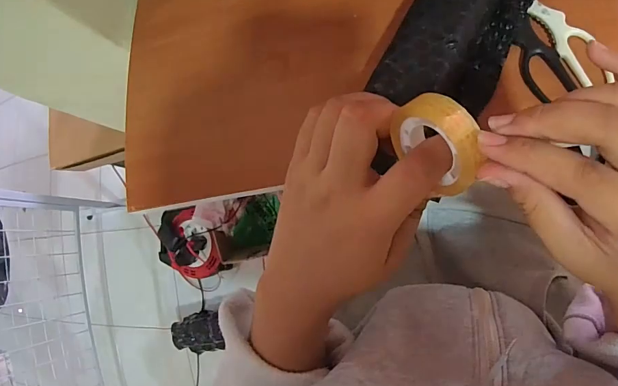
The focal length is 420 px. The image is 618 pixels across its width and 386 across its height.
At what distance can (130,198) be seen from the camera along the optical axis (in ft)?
1.362

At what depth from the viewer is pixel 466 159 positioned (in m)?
0.169

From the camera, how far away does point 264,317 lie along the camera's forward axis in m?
0.271

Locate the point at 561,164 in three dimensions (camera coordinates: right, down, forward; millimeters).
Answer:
(94, -11, 138)

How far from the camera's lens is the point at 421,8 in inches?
11.69

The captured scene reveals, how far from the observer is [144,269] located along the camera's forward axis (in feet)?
3.957

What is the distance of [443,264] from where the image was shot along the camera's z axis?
482 mm

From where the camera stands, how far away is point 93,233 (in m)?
1.298

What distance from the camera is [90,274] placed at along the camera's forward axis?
127.9 cm

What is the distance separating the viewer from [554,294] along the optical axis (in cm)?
37.8
